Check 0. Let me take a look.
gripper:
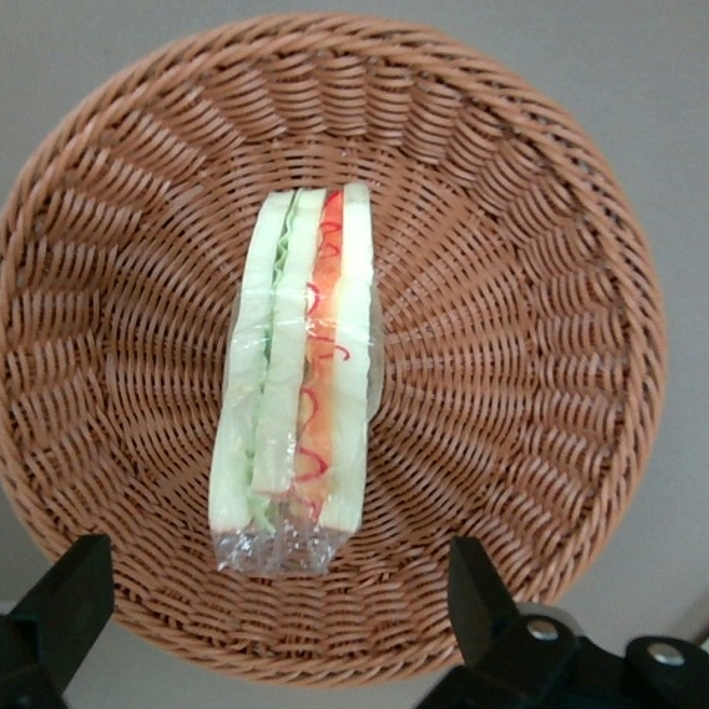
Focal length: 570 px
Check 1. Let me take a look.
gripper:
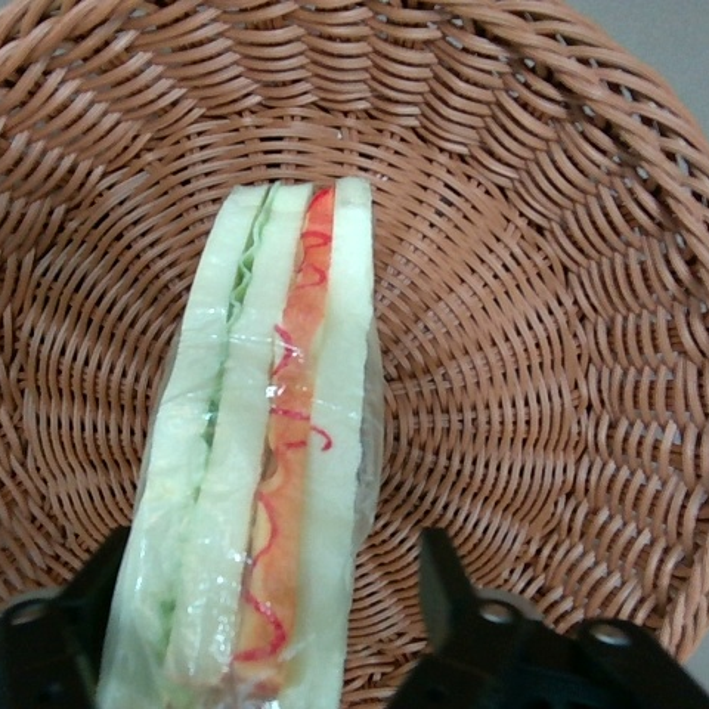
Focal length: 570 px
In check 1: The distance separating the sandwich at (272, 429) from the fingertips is 4.8 cm.
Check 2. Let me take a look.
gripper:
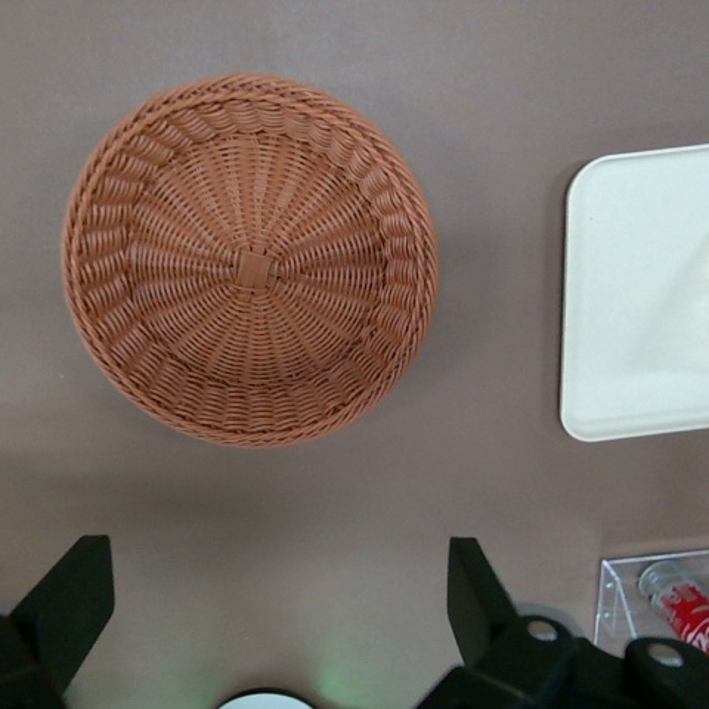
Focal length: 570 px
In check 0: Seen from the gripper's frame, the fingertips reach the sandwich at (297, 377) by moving 0.2 cm to the right, 4.2 cm up and 3.7 cm forward.
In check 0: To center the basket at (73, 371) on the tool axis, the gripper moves 11.0 cm to the left and 2.9 cm up.
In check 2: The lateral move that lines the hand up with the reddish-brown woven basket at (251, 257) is 5.0 cm to the left.
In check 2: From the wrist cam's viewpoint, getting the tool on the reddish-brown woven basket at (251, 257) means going up.
